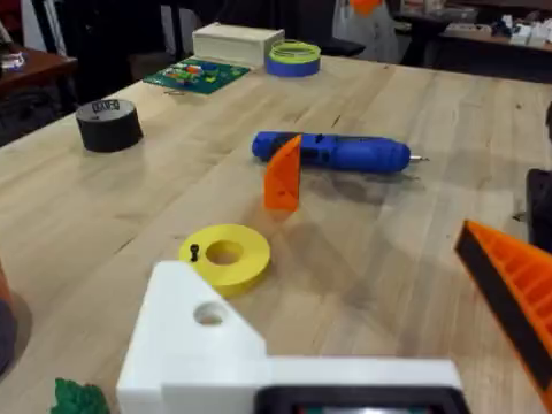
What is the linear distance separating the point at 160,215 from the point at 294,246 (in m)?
0.162

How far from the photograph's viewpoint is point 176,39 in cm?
297.4

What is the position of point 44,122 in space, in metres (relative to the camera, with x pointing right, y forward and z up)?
(-1.668, 2.972, 0.608)

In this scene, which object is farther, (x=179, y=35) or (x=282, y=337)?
(x=179, y=35)

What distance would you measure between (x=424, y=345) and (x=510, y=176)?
32.2 centimetres

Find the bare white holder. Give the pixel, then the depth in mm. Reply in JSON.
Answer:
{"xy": [197, 334], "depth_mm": 122}

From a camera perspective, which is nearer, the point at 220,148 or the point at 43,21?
the point at 220,148

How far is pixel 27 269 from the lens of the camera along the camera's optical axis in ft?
1.335

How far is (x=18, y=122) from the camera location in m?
2.973

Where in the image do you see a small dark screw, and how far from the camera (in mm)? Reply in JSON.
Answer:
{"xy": [196, 252], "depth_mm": 394}

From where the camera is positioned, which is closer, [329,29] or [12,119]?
[329,29]

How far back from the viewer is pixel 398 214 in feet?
1.594

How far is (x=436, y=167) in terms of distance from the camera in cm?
57.5

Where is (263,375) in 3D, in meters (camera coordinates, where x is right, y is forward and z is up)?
(-0.003, 0.097, -0.039)

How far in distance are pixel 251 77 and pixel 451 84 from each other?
0.399 meters

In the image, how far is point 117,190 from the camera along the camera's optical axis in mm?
524

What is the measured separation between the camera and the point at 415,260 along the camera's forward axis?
1.386 ft

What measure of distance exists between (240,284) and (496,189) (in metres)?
0.354

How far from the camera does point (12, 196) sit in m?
0.513
